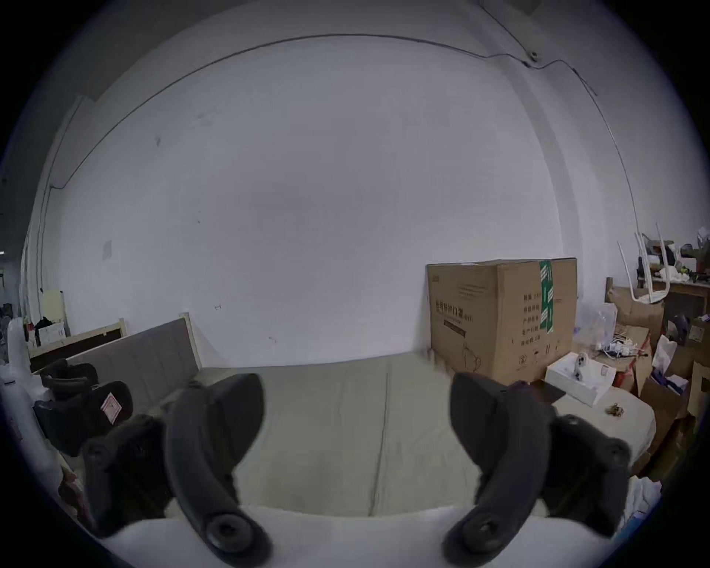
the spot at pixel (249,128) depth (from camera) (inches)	40.1
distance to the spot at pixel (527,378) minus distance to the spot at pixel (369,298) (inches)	-22.1
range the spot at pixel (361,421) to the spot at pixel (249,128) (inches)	67.4
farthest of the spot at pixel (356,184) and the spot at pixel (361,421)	spot at pixel (356,184)
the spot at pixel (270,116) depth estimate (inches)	40.2
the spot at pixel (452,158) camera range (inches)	43.0
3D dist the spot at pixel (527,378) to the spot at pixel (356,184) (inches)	49.3
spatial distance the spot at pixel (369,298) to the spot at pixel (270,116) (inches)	53.2
